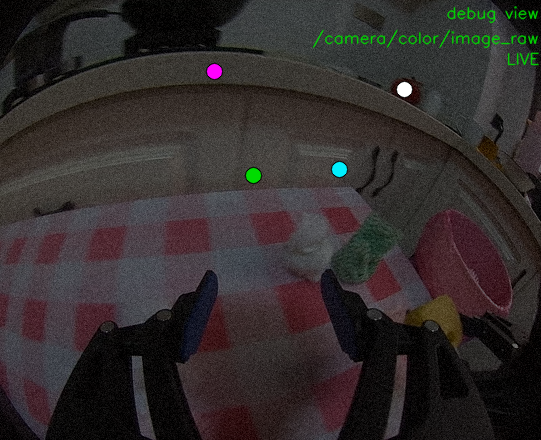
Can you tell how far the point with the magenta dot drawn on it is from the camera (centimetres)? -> About 17 cm.
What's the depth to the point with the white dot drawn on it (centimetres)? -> About 56 cm.
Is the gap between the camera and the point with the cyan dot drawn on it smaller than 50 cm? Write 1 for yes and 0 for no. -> 1
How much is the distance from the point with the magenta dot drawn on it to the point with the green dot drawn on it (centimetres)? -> About 18 cm.
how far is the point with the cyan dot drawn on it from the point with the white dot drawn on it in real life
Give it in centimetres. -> About 61 cm.
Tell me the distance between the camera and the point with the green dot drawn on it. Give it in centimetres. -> About 33 cm.
